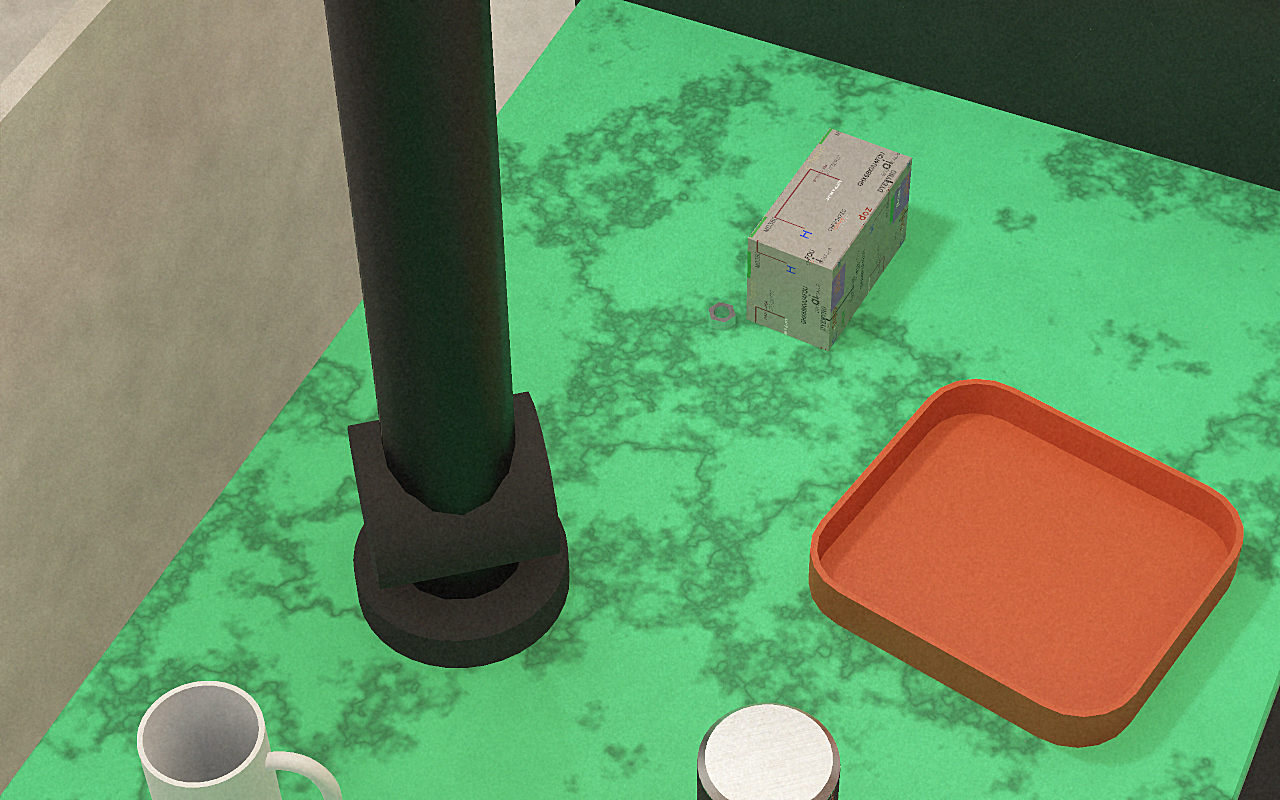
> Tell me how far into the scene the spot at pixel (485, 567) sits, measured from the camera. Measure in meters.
about 1.48 metres
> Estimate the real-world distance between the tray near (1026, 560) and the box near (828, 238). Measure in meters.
about 0.24 metres
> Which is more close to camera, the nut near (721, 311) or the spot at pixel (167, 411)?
the nut near (721, 311)
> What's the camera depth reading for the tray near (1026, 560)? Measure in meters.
about 1.56 metres
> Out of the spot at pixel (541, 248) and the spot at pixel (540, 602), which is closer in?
the spot at pixel (540, 602)
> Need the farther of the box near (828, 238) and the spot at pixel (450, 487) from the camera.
the box near (828, 238)
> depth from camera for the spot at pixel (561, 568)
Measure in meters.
about 1.52 metres
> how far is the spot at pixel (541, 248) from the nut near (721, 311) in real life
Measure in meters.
about 0.13 metres
